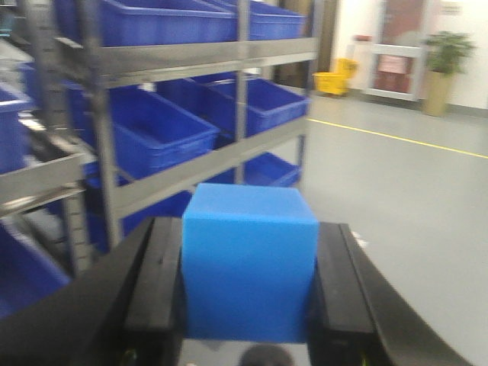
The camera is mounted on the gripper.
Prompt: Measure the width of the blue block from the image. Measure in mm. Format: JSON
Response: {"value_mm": 33}

